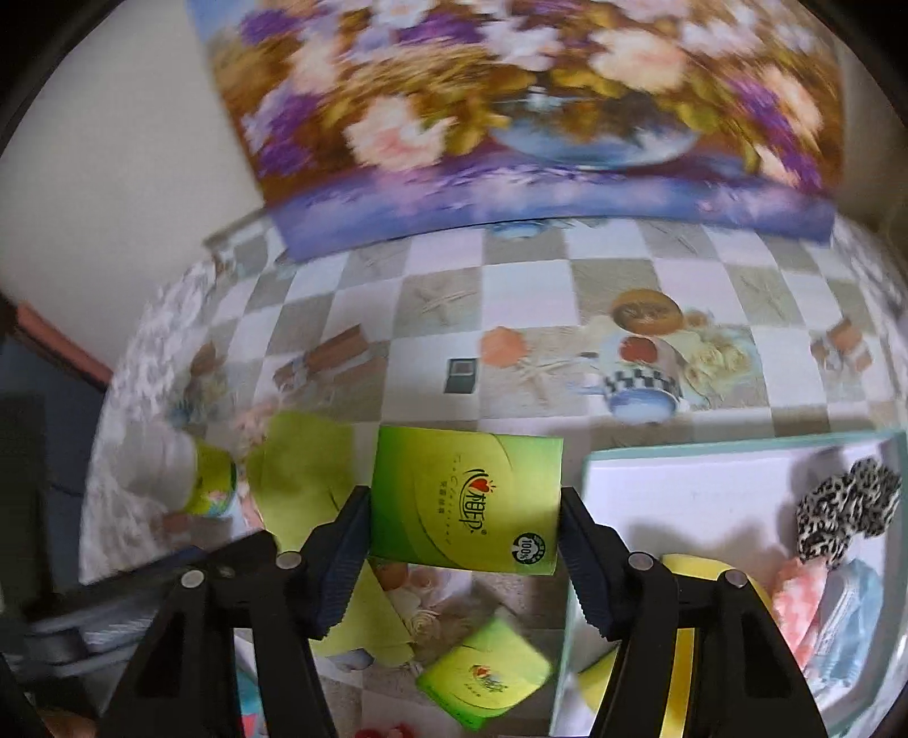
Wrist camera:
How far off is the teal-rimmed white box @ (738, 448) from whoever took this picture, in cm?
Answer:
It's 14.0 centimeters away.
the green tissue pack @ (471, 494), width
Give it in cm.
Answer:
Just about 6.1 centimeters.
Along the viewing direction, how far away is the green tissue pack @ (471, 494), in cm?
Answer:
10.7 centimeters or so.
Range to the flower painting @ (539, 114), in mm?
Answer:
The flower painting @ (539, 114) sits about 187 millimeters away.
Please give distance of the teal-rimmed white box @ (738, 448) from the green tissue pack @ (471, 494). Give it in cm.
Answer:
My estimate is 14.8 centimeters.
